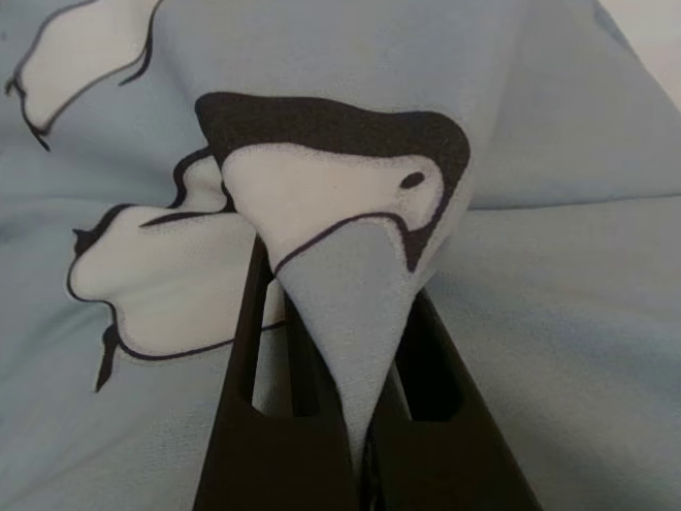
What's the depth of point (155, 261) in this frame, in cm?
14.3 cm
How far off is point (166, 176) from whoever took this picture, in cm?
15.4 cm
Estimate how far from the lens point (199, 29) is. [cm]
16.5 cm
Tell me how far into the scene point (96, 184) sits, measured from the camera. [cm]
17.5 cm
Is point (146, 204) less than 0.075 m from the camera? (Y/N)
N
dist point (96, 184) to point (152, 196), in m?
0.029 m
